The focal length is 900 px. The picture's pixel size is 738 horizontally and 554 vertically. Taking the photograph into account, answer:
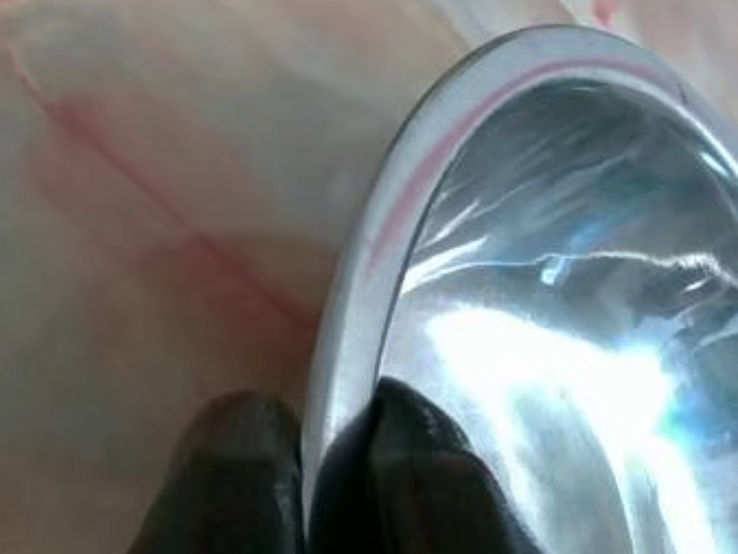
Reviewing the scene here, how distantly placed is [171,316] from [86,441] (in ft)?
0.09

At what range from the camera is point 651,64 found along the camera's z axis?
0.481 ft

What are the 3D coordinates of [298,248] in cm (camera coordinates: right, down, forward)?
(-1.3, -0.5, 16.2)

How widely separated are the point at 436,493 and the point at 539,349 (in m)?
0.11

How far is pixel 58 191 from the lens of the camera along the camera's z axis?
132mm

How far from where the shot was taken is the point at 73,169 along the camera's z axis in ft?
0.44

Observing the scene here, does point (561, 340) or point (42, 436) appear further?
point (561, 340)

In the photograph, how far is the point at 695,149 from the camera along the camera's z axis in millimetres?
161

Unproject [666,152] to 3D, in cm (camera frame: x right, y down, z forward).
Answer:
(4.9, -2.0, 16.0)

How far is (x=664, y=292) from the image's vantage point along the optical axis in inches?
7.18

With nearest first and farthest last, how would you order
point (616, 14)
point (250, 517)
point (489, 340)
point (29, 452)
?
point (250, 517) < point (29, 452) < point (489, 340) < point (616, 14)

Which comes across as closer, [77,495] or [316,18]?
[77,495]

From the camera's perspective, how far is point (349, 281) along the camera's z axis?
88 mm

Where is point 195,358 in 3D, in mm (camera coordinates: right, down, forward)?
(-28, 13, 140)

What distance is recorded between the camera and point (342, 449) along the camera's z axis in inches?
3.14

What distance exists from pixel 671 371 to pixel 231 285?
95 millimetres

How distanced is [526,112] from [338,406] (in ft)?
0.23

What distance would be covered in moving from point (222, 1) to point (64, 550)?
0.11 meters

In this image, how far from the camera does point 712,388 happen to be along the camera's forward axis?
0.629 feet

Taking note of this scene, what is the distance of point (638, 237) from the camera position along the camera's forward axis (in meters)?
0.17

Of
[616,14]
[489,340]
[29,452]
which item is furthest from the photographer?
[616,14]

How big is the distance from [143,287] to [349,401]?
6.5 cm

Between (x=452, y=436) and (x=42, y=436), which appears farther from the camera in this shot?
(x=42, y=436)
